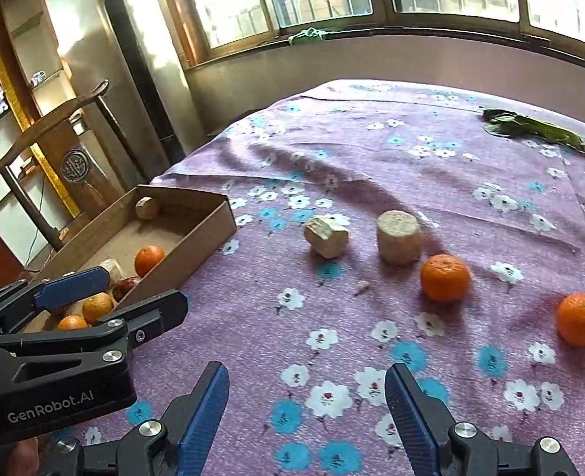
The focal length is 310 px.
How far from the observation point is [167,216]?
37.8 centimetres

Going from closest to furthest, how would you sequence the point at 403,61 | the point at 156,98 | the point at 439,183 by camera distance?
the point at 439,183 → the point at 403,61 → the point at 156,98

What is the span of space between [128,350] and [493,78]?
134.1cm

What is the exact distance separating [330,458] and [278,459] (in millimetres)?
29

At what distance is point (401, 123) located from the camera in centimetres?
43.9

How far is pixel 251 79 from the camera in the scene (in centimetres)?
166.0

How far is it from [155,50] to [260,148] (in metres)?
1.694

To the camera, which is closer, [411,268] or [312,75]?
[411,268]

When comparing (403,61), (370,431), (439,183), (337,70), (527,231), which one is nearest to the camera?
(370,431)

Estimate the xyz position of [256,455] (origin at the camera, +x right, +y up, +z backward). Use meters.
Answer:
(-0.022, -0.121, -0.143)

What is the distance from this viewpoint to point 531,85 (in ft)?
2.619

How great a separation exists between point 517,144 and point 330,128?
0.289 m

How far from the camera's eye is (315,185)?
34.4cm

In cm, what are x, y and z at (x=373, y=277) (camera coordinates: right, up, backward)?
(6.0, -2.8, -22.2)

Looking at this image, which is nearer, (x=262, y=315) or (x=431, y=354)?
(x=431, y=354)

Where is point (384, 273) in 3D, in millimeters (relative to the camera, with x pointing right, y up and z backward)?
(69, -26, -223)

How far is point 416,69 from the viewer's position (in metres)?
1.093

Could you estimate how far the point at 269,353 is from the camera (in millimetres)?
196

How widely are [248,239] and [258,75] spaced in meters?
1.633

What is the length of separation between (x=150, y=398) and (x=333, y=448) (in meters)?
0.138

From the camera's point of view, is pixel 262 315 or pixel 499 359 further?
pixel 262 315

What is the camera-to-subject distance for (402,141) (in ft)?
1.276

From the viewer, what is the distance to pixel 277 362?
0.189 metres
